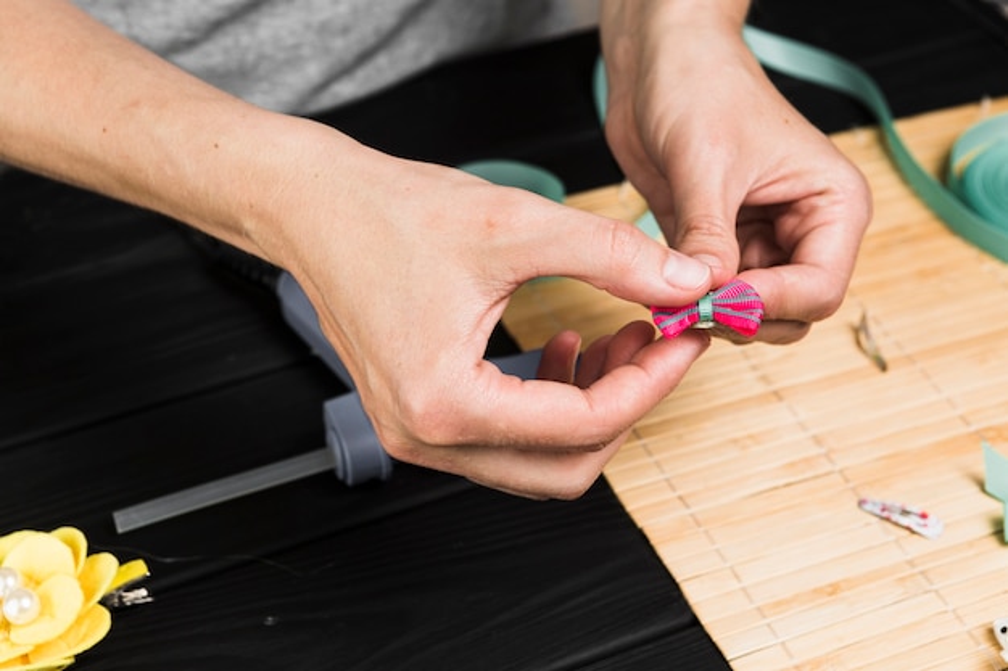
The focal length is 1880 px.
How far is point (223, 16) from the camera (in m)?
0.86
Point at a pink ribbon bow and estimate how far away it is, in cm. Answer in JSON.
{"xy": [715, 311], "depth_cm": 61.3}
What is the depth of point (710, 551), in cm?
66.2
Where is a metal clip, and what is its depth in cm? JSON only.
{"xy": [905, 517], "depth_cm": 66.4}
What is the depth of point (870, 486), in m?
0.68
